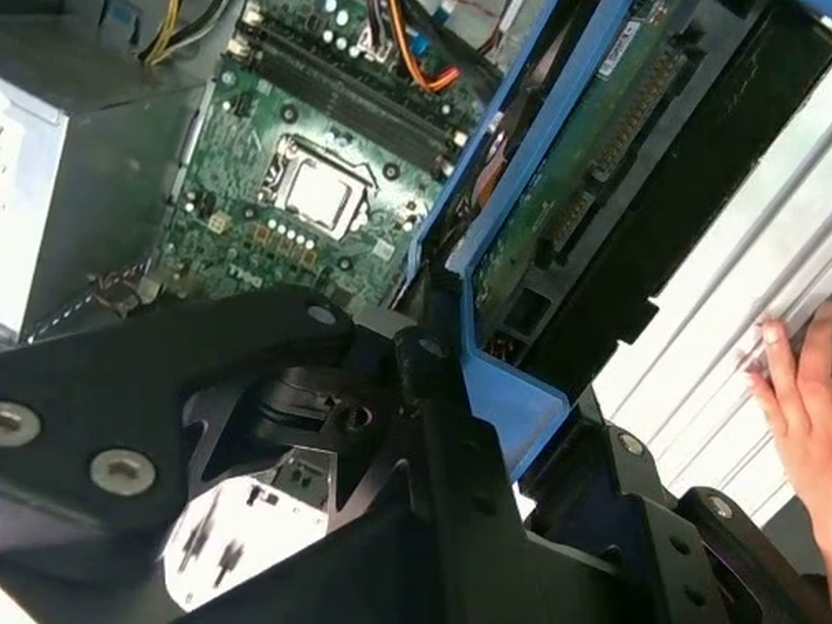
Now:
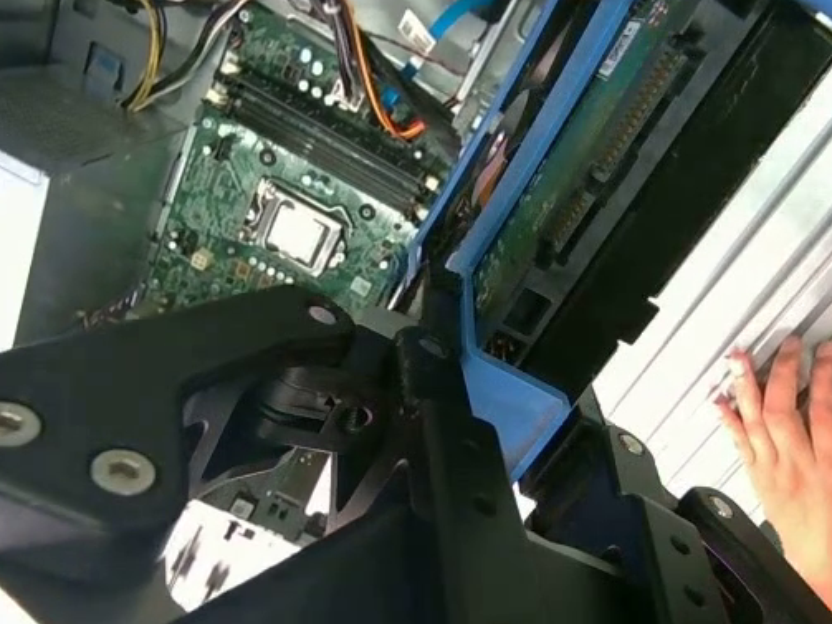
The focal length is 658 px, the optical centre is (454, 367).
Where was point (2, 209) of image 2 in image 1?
[19, 150]
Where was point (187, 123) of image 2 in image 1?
[205, 79]
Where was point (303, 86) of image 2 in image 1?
[327, 37]
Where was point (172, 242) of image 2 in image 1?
[189, 204]
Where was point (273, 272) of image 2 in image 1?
[293, 235]
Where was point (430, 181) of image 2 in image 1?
[459, 137]
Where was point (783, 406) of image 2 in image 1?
[818, 373]
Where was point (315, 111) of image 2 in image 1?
[339, 63]
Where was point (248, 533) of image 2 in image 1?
[272, 499]
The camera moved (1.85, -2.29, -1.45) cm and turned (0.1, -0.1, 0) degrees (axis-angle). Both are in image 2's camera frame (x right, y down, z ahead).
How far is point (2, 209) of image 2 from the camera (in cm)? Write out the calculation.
In image 1: (19, 150)
Lens distortion: small
Corrected for the turn = (19, 150) rotated by (-0.1, 0.1, 0) degrees = (21, 152)
Parallax in y = 152 - 209 = -57 px
Pixels from centre = 152 - 367 = -215 px
Depth = (focal length * move down - pixels from centre * move ahead) / parallax = (658 * (-2.29) - (-215) * (-1.45)) / (-57) = (-1506.82 - 311.75) / (-57) = -1818.57 / (-57) = 31.9 cm
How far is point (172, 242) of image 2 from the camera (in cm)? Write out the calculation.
In image 1: (189, 204)
Lens distortion: small
Corrected for the turn = (189, 204) rotated by (-0.1, 0.1, 0) degrees = (190, 205)
Parallax in y = 205 - 242 = -37 px
Pixels from centre = 205 - 367 = -162 px
Depth = (focal length * move down - pixels from centre * move ahead) / parallax = (658 * (-2.29) - (-162) * (-1.45)) / (-37) = (-1506.82 - 234.9) / (-37) = -1741.72 / (-37) = 47.1 cm
